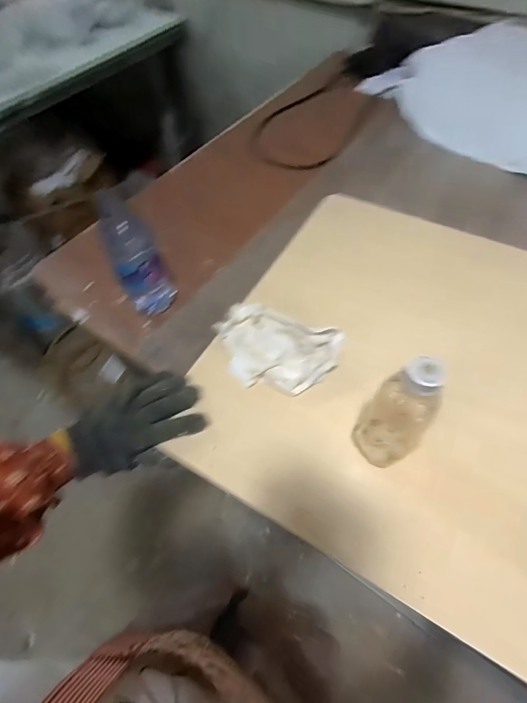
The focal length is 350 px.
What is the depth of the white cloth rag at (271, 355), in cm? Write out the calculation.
Edges: (212, 327), (336, 364)
Physical size ≈ 16.7 cm
Size in pixels = √((336 - 212)² + (364 - 327)²) = 129 px
Depth = focal length × physical size / size in pixels = 350 × 16.7 / 129 = 45.3 cm
